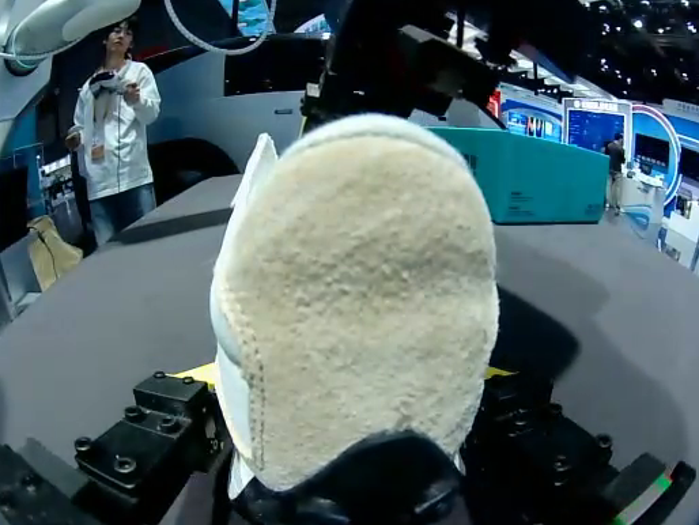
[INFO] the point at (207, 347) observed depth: 166 mm.
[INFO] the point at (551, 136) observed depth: 4249 mm.
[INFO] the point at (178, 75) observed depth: 1940 mm.
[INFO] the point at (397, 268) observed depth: 53 mm.
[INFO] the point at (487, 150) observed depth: 387 mm.
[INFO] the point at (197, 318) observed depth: 193 mm.
